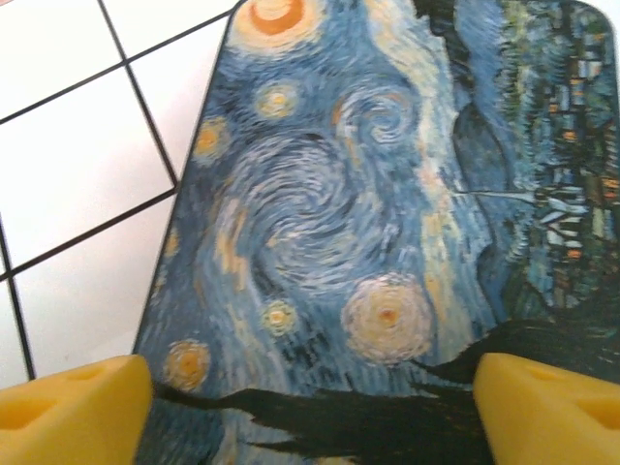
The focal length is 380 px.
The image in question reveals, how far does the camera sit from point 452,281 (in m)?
0.100

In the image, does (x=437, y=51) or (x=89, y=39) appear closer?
(x=437, y=51)

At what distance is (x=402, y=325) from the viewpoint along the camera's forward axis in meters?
0.099

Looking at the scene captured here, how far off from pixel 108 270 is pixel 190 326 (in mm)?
109

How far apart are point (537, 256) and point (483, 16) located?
0.263 ft

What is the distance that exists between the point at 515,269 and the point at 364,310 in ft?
0.133

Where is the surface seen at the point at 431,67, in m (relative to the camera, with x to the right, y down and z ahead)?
(0.039, -0.053, 0.121)

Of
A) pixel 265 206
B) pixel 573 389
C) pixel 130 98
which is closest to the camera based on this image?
pixel 573 389

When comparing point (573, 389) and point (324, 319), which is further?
point (324, 319)

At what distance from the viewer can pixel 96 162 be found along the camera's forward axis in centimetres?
21.5

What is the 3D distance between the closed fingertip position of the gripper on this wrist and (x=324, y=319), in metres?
0.015

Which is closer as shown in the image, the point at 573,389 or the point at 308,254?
the point at 573,389

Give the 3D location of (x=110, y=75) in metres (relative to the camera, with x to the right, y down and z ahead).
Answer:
(-0.121, -0.098, 0.233)

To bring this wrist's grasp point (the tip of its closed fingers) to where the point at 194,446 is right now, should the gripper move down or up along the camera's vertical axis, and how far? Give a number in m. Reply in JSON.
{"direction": "down", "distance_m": 0.020}

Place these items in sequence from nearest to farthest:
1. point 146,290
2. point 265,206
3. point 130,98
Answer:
point 265,206 → point 146,290 → point 130,98

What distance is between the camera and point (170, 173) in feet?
0.678

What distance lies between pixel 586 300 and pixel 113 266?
0.642 ft

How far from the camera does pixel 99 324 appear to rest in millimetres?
186

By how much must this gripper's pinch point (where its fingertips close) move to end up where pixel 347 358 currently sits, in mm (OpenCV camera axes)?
(9, -2, 5)

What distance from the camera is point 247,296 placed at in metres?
0.108

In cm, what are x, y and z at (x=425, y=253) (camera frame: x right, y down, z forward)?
(3.2, 0.5, 10.3)

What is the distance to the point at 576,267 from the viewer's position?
3.81 inches

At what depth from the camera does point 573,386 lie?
0.074 m

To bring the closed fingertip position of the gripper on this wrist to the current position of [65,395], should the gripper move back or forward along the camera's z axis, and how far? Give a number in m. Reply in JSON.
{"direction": "back", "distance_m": 0.022}

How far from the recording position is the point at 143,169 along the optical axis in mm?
210

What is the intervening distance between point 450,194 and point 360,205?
2.5 cm

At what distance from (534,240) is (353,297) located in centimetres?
5.0
